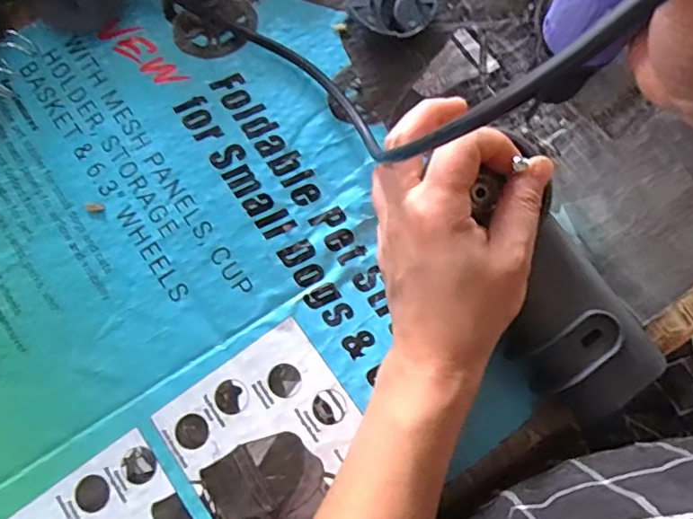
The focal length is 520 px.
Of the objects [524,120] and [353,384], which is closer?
[353,384]

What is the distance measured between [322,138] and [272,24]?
0.09 meters

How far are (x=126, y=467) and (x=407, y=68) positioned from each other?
297mm

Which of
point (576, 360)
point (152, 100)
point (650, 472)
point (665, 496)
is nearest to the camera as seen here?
point (665, 496)

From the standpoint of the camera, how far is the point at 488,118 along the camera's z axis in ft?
0.60

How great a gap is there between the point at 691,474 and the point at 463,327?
0.10 meters

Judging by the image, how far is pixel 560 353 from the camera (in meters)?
0.29

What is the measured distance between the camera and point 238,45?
33.6 centimetres

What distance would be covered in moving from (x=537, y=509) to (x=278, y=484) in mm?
134

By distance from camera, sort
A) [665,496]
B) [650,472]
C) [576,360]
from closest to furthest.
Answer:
[665,496] → [650,472] → [576,360]

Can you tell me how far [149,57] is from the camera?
1.082 ft

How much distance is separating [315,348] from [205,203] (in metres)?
0.11

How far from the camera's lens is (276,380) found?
0.30 meters

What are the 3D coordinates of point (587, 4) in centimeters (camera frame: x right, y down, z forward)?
(9.8, -10.5, 22.2)

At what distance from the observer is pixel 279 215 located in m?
0.32

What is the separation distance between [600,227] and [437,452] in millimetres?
178

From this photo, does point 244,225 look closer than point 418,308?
No

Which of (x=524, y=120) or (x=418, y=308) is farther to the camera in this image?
(x=524, y=120)

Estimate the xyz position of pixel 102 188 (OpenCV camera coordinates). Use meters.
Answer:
(-0.151, -0.044, 0.309)

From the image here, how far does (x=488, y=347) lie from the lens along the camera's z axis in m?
0.26

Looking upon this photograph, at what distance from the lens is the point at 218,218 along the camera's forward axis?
1.021 feet

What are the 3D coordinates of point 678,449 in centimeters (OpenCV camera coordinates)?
(14.2, 8.2, 23.5)

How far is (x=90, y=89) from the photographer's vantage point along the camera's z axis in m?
0.32
